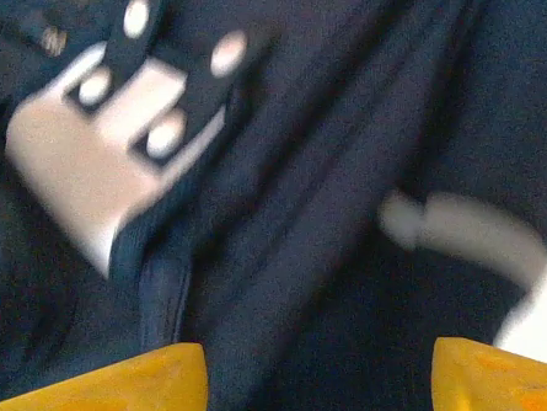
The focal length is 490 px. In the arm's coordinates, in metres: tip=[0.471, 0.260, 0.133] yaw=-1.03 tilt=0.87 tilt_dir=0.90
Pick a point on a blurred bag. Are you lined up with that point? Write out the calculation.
Blurred bag: pixel (318, 170)
Going straight down, the gripper lands at: (427, 359)
Gap right in the picture ≈ -0.013 m
Gap up in the picture ≈ 0.054 m
Picture right, in the arm's axes = (cos(yaw), sin(yaw)) = (cos(-1.03), sin(-1.03)) = (0.515, -0.857)
Picture up, in the arm's axes = (-sin(yaw), cos(yaw)) = (0.857, 0.515)
Move = gap right * picture right + gap up * picture up = -0.013 * (0.515, -0.857) + 0.054 * (0.857, 0.515) = (0.040, 0.039) m
Goal = tip + move = (0.471, 0.260) + (0.040, 0.039) = (0.511, 0.299) m
Length of the move = sqrt(0.040^2 + 0.039^2) = 0.056 m
Lined up (within 0.02 m)? 0.056 >= 0.02, so no
